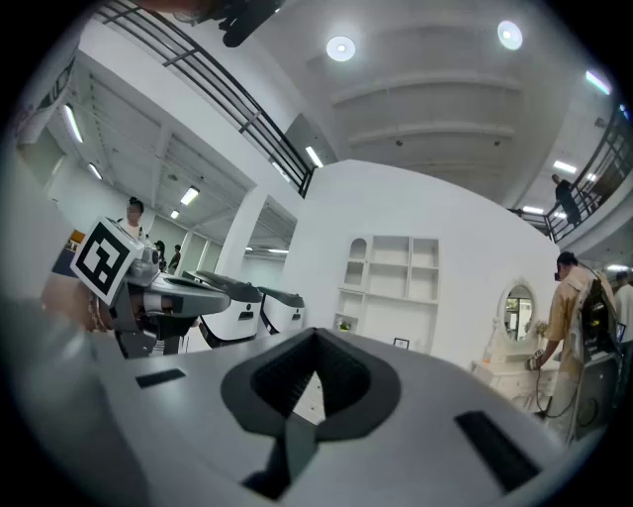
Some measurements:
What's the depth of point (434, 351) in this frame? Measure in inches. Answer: Somewhere near 42.6 inches.
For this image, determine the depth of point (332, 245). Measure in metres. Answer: 2.092 metres from the camera.
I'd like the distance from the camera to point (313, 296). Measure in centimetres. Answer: Point (313, 296) sits about 194.9 centimetres away.
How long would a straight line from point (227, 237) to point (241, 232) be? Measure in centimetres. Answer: Approximately 21.6 centimetres.
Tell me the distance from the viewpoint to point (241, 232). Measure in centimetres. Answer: Its depth is about 176.5 centimetres.
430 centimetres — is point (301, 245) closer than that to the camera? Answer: yep
